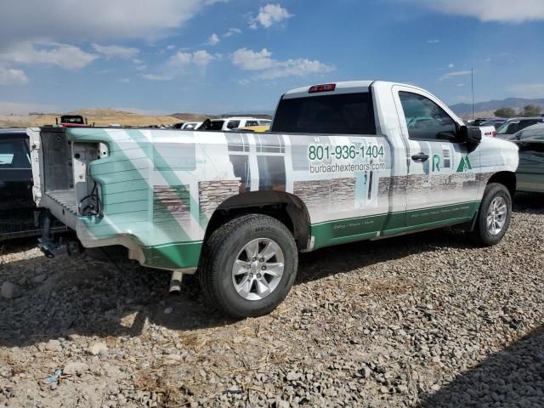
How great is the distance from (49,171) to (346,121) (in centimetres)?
292

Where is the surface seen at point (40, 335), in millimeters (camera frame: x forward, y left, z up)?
(3598, 1792, -1016)

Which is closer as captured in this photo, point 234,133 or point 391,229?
point 234,133

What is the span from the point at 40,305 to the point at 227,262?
182 cm

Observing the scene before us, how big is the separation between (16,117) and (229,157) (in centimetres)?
5606

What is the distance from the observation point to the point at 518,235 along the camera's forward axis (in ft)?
22.0

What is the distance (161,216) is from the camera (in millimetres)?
3205

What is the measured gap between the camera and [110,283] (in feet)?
14.8

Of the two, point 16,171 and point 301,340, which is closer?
point 301,340

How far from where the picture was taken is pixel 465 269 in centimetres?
519

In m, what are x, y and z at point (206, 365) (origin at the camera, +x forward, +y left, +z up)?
(3.20, 0.45, -1.11)

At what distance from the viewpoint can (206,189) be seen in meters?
3.33

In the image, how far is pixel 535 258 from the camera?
5578 millimetres

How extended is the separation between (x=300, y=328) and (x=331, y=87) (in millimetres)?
2700

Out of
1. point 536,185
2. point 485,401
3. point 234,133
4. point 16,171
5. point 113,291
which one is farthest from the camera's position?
point 536,185

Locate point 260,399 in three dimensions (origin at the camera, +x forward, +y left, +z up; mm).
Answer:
(2854, 70, -1197)

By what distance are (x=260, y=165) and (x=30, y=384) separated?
215 centimetres

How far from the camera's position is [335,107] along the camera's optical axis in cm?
507

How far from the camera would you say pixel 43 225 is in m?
4.05

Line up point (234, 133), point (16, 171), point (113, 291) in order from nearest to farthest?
point (234, 133) → point (113, 291) → point (16, 171)

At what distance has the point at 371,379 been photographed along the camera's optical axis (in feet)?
9.98

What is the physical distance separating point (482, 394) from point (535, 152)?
7228mm

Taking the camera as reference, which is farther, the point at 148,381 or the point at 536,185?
the point at 536,185
